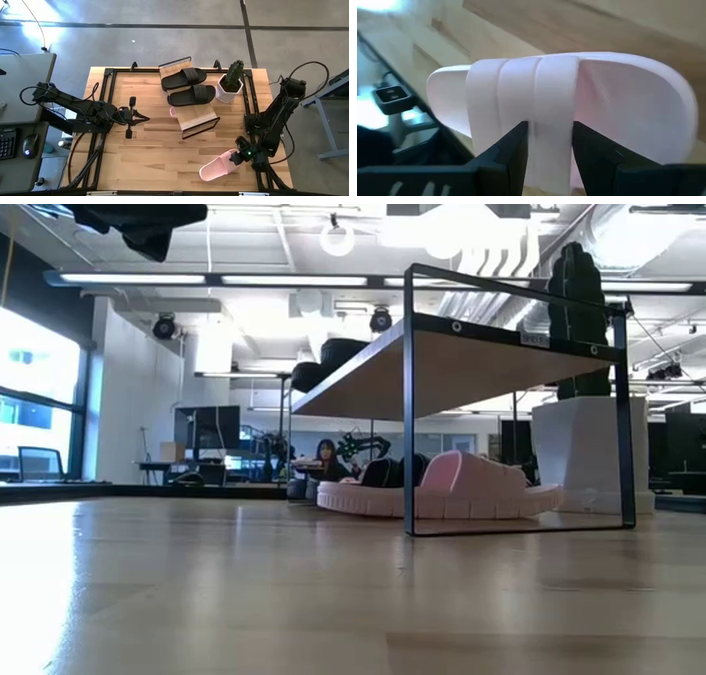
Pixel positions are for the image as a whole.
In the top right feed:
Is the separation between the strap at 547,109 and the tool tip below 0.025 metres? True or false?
true
